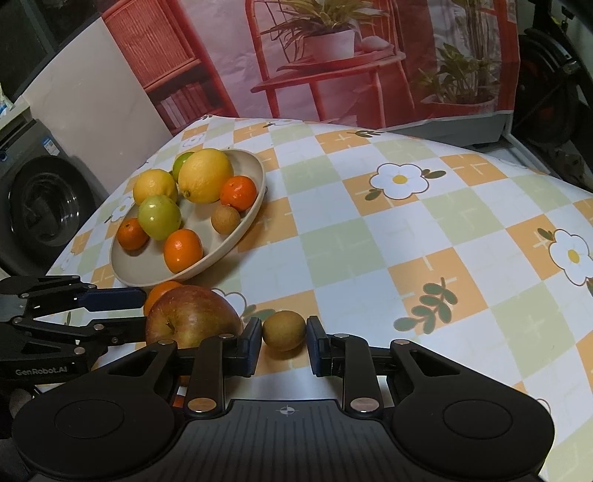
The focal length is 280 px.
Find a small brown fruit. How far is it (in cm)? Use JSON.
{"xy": [284, 330], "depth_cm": 14.5}
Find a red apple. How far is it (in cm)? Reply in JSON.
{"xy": [191, 318], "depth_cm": 14.7}
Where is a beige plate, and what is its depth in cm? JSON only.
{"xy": [252, 164], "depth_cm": 28.7}
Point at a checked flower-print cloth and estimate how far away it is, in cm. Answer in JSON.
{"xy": [407, 241], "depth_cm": 19.7}
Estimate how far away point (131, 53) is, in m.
0.503
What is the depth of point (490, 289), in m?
0.150
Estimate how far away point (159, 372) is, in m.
0.067
